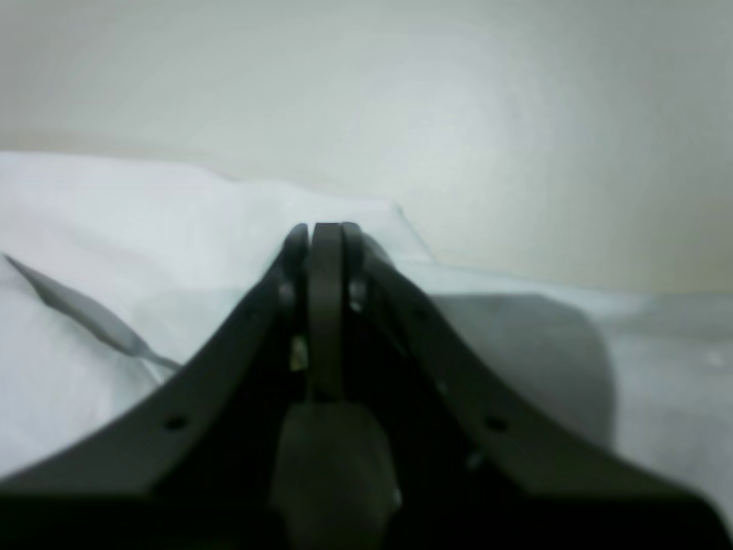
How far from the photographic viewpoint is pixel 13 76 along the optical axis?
0.14m

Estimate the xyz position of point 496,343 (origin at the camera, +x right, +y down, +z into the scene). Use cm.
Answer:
(3.5, 1.8, 11.4)

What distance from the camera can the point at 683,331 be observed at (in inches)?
4.05

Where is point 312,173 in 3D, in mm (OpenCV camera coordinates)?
(-15, -29, 119)

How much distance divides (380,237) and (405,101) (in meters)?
0.04

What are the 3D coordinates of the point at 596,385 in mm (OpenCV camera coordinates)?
(59, 28, 108)

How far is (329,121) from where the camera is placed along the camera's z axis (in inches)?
4.58

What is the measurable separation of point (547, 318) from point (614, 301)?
16 mm

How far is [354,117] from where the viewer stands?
0.376 feet

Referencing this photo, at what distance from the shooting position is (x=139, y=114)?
0.13 metres

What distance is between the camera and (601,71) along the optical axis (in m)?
0.10

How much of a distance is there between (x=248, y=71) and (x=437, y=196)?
0.217 ft

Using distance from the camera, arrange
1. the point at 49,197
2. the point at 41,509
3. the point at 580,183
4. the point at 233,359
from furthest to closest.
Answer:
1. the point at 49,197
2. the point at 580,183
3. the point at 233,359
4. the point at 41,509

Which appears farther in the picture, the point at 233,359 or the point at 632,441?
the point at 632,441

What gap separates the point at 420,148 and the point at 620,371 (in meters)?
0.08

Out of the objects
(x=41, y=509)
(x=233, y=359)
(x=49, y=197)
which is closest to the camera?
(x=41, y=509)

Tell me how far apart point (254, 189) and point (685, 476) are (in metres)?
0.14

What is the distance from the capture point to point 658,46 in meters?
0.10

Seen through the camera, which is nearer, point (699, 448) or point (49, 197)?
point (699, 448)

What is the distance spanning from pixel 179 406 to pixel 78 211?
0.368 ft

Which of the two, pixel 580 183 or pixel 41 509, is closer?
pixel 41 509

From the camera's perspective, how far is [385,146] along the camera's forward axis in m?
0.11

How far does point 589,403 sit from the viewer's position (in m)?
0.11
